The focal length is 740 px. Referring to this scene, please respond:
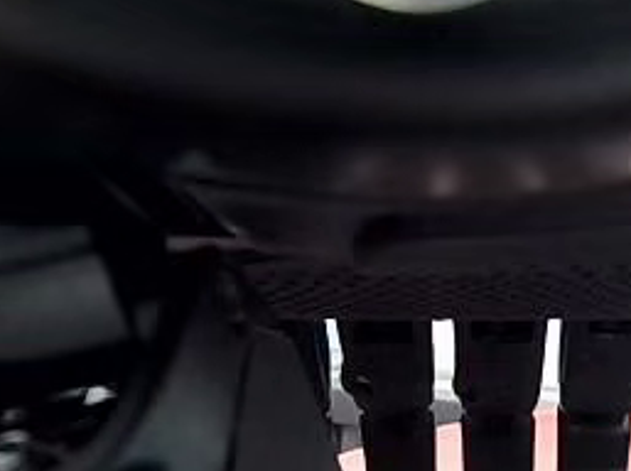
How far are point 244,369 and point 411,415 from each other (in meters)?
0.07

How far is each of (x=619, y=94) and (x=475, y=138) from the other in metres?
0.01

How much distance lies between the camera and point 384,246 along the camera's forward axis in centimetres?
6.3

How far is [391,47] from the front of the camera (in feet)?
0.17

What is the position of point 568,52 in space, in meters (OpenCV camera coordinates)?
(0.017, -0.012, 0.049)

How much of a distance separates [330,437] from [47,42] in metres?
0.04

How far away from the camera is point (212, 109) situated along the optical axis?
0.06 m

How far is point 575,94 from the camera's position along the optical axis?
0.166 feet

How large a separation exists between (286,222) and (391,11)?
1.8 cm

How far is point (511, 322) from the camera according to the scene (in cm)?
11.0

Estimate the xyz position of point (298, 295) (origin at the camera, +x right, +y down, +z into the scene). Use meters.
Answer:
(-0.002, 0.006, 0.078)

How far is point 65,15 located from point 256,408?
1.22 inches

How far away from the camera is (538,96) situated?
5.1cm

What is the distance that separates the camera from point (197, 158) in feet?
0.19

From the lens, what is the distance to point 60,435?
5.8 centimetres

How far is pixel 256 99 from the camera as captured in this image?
55 mm

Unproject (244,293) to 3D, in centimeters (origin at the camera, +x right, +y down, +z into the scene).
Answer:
(-0.6, 0.5, 6.8)

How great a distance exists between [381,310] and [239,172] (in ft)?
0.10
